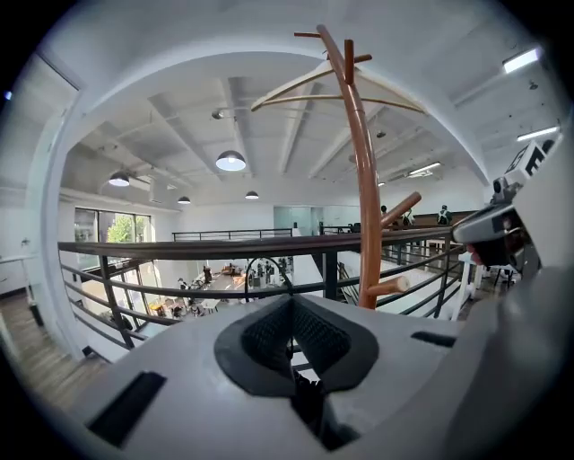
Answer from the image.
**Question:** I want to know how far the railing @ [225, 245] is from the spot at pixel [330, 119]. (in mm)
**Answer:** 4025

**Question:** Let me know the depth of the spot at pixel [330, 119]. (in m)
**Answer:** 2.911

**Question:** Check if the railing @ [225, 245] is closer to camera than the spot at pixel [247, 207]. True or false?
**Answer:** true

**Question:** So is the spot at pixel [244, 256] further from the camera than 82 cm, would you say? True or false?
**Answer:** false

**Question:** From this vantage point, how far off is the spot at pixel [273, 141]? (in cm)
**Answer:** 376.2

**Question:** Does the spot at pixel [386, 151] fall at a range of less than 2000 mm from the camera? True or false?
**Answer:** false

